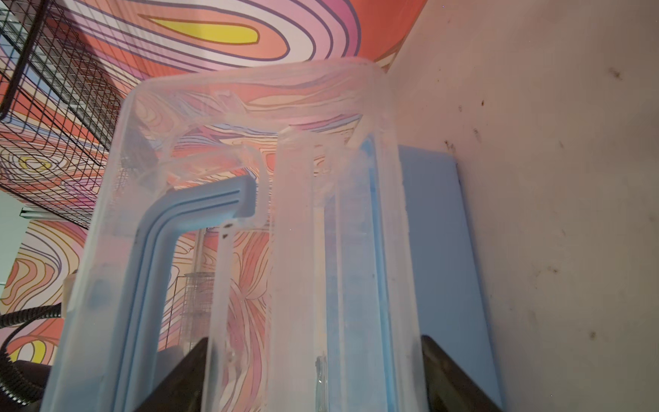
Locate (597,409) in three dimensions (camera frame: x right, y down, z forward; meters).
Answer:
(0.118, 0.084, 0.120)

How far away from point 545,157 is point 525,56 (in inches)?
2.44

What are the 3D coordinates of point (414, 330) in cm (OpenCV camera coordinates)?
(2.3, 3.2, 7.0)

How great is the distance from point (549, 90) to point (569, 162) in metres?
0.04

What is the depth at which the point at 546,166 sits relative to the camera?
0.15 m

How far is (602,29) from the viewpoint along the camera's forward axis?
0.13 m

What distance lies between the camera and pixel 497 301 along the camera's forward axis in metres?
0.17

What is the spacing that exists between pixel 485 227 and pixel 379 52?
0.926 ft

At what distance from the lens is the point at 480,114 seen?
19.2 centimetres

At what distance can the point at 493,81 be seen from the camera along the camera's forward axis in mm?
184

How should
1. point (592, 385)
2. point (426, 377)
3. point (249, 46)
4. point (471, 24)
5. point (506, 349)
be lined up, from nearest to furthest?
point (426, 377), point (592, 385), point (506, 349), point (471, 24), point (249, 46)

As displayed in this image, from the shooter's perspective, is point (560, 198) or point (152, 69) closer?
point (560, 198)

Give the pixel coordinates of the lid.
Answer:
[316,255]

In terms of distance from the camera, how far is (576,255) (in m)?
0.13

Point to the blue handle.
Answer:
(151, 262)

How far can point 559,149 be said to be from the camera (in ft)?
0.47

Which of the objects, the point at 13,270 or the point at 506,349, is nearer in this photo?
the point at 506,349

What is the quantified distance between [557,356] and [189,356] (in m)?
0.17

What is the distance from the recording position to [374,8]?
0.31 m
